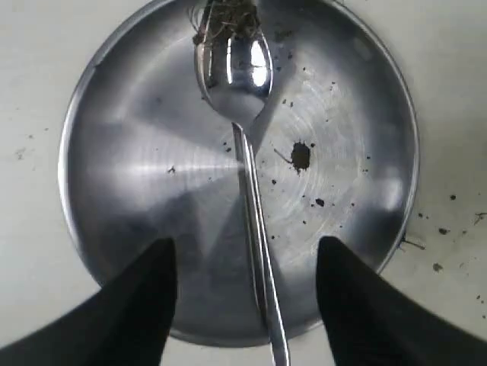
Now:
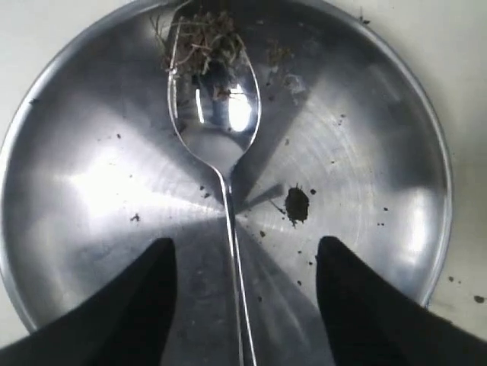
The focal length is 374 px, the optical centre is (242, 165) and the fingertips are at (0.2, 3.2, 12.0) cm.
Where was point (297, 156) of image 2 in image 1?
[299, 115]
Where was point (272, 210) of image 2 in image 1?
[281, 161]
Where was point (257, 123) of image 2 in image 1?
[270, 88]
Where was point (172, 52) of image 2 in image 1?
[205, 28]
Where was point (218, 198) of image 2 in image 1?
[238, 151]
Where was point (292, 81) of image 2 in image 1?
[294, 55]
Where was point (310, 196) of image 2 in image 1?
[310, 149]
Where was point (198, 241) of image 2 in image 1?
[223, 189]
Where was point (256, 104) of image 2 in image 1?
[269, 73]
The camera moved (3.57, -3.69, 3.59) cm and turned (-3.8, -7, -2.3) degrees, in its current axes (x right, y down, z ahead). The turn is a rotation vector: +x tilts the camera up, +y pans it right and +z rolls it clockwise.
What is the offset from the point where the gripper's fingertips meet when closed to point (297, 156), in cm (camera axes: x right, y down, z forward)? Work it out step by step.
Match in image 1: (299, 115)
Lens distortion: small
With the camera's turn undone = (299, 115) rotated by (3.8, 7, 2.3) degrees = (350, 91)
Shift in y = 91 - 156 = -65 px
Pixels from centre = 91 - 165 = -74 px
Depth = (focal length · move down - pixels from centre · move ahead) / shift = (374 · (-3.69) - (-74) · 3.59) / (-65) = (-1380.06 - (-265.66)) / (-65) = -1114.4 / (-65) = 17.1 cm
Right of the camera = (x - centre x) · depth / focal length = (297 - 242) · 17.1 / 374 = 2.5 cm
Down from the camera = (y - centre y) · depth / focal length = (156 - 165) · 17.1 / 374 = -0.4 cm
Offset = (right, down, depth) - fingertips = (2.5, -0.4, 17.1) - (0.2, 3.2, 12.0) = (2.3, -3.6, 5.1) cm
Between the fingers? no
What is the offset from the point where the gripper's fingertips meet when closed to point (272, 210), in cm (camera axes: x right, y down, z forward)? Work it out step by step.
Match in image 1: (281, 161)
Lens distortion: small
With the camera's turn undone = (281, 161) rotated by (3.8, 7, 2.3) degrees = (329, 138)
Shift in y = 138 - 210 = -72 px
Pixels from centre = 138 - 165 = -27 px
Depth = (focal length · move down - pixels from centre · move ahead) / shift = (374 · (-3.69) - (-27) · 3.59) / (-72) = (-1380.06 - (-96.93)) / (-72) = -1283.13 / (-72) = 17.8 cm
Right of the camera = (x - centre x) · depth / focal length = (272 - 242) · 17.8 / 374 = 1.4 cm
Down from the camera = (y - centre y) · depth / focal length = (210 - 165) · 17.8 / 374 = 2.1 cm
Offset = (right, down, depth) - fingertips = (1.4, 2.1, 17.8) - (0.2, 3.2, 12.0) = (1.2, -1.1, 5.8) cm
Between the fingers? no
